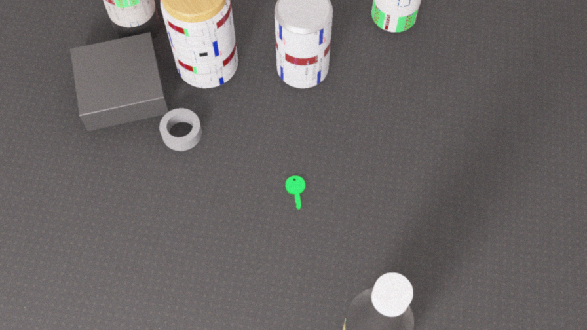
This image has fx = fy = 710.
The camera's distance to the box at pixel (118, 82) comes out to 33.7 inches.
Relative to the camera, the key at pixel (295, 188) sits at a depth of 32.8 inches.
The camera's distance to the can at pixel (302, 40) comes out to 31.6 inches.
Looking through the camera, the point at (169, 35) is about 32.5 inches away.
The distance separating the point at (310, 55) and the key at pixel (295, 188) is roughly 6.2 inches.
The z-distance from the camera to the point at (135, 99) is 33.3 inches.
